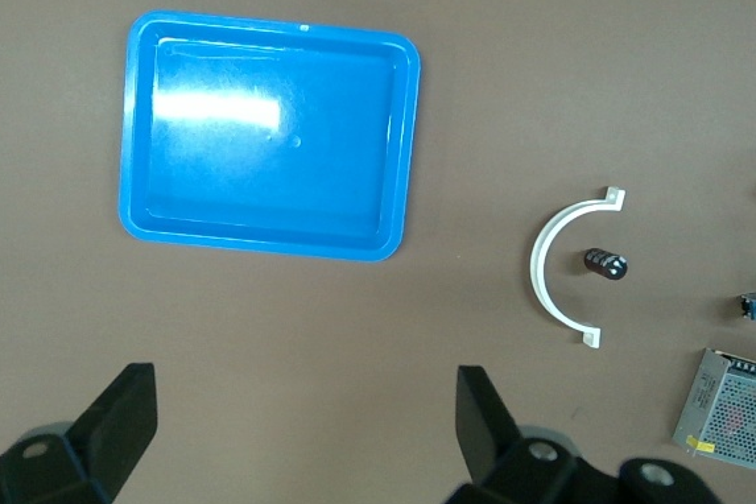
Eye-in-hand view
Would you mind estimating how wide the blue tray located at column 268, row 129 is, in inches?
13.0 in
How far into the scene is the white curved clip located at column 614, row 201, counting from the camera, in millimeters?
607 mm
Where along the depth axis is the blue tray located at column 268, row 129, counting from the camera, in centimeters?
61.1 cm
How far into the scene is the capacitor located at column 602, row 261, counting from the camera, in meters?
0.595 m
